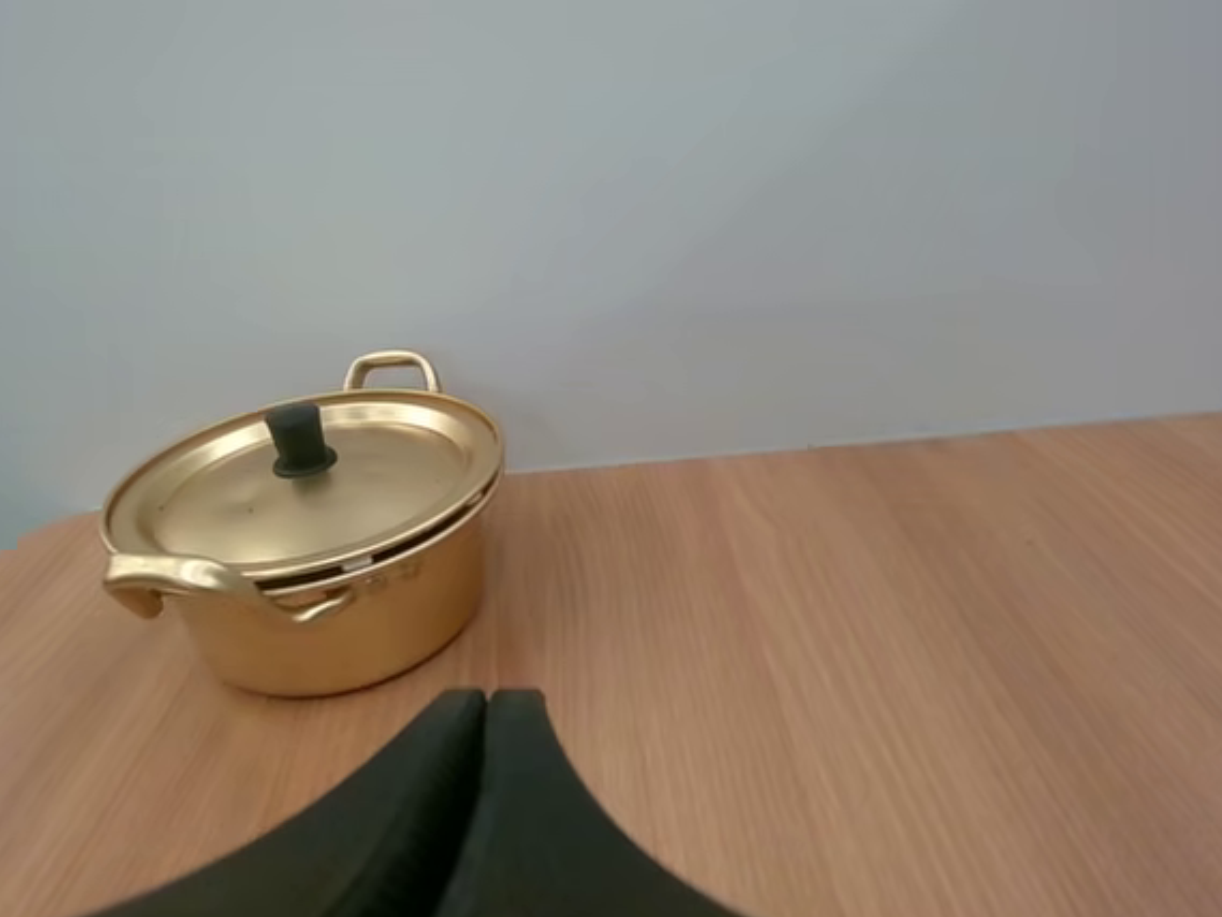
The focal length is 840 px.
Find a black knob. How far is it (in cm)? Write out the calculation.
Position in the image: (297, 428)
Edges: (293, 403), (307, 475)
Apparent size = √((307 - 293)² + (475 - 403)²) = 73 px
True size ≈ 3.1 cm
Depth = focal length × true size / apparent size = 840 × 3.1 / 73 = 35.7 cm
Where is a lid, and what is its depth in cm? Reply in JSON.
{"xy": [312, 484], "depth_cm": 34.7}
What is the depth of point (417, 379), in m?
0.48
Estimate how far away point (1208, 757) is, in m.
0.28
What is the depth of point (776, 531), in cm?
42.3
